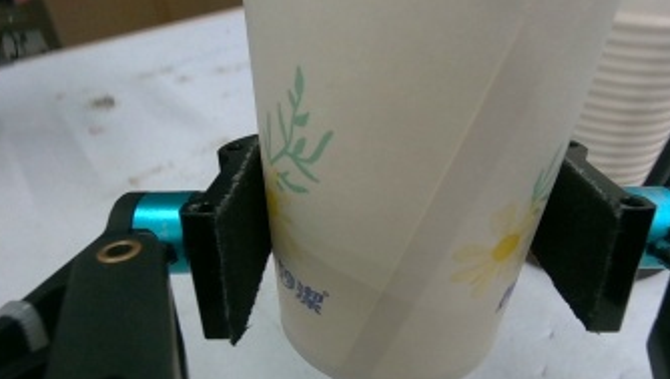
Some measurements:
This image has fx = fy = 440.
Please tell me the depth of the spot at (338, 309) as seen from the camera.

0.086 m.

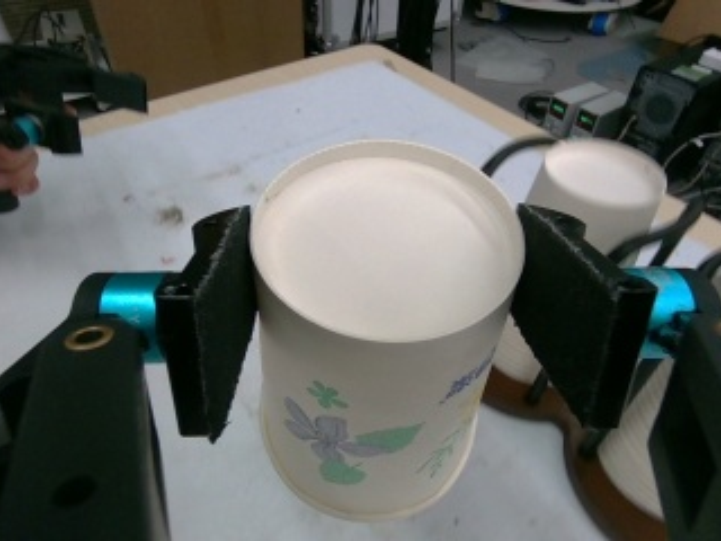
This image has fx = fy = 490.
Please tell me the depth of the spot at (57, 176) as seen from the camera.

0.444 m.

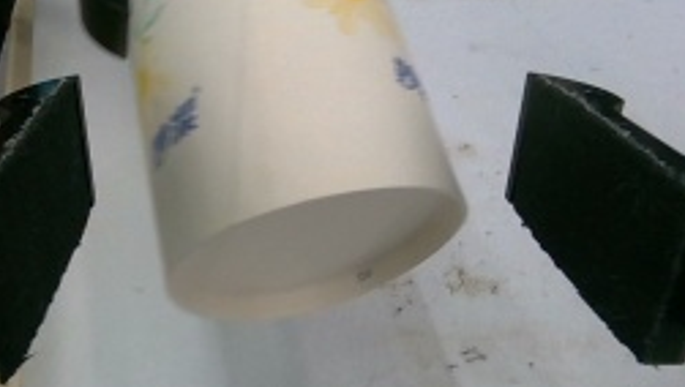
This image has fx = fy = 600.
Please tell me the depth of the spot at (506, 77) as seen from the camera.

0.341 m.

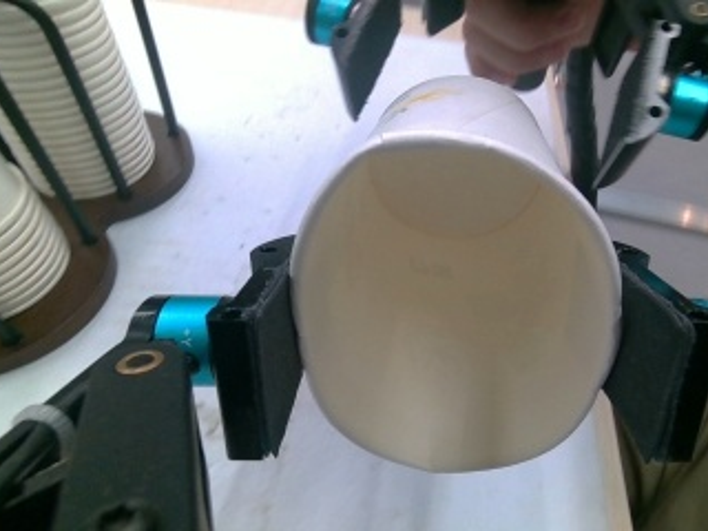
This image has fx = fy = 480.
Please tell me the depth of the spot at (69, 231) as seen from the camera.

0.282 m.

